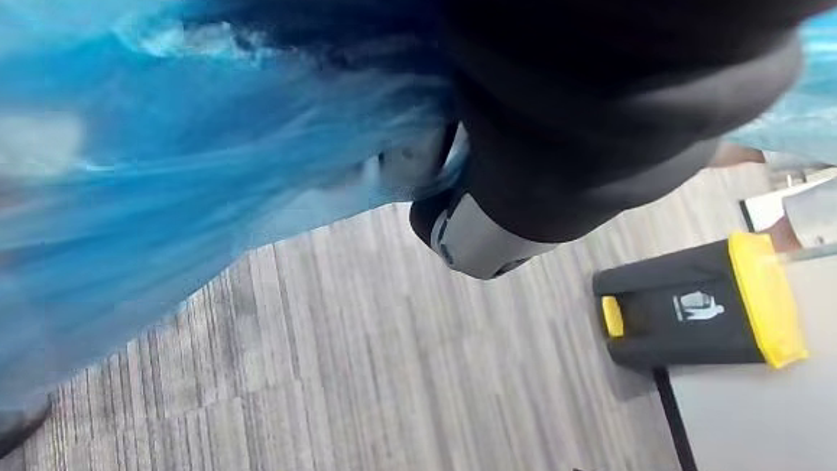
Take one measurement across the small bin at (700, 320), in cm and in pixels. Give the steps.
Physical size ≈ 32.3 cm
Edges: (681, 252), (712, 364)
Size in the image = sqrt((712 - 681)^2 + (364 - 252)^2) = 116 px
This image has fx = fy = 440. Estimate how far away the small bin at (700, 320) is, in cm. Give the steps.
Distance from the camera = focal length * physical size / size in the image = 440 * 32.3 / 116 = 122.5 cm
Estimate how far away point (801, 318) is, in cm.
132.2
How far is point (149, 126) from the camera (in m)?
0.06
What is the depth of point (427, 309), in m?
0.88
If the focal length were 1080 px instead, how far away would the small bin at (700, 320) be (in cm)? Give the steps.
Distance from the camera = focal length * physical size / size in the image = 1080 * 32.3 / 116 = 300.7 cm
